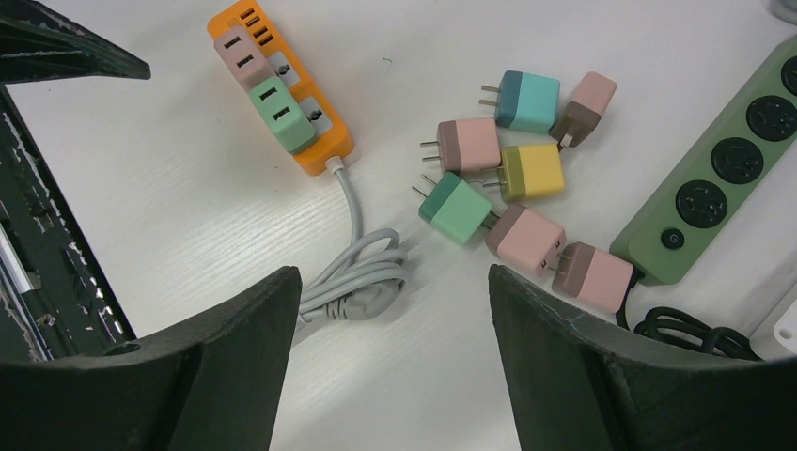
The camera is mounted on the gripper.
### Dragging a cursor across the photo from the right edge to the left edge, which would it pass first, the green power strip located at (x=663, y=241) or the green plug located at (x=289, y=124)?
The green power strip.

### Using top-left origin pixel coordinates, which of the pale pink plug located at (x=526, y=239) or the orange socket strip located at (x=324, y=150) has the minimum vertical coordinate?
The orange socket strip.

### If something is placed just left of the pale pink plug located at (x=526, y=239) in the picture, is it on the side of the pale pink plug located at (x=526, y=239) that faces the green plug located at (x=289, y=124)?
Yes.

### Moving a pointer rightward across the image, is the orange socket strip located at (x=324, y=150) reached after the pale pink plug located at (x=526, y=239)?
No.

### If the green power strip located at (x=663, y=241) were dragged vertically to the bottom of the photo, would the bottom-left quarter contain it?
No.

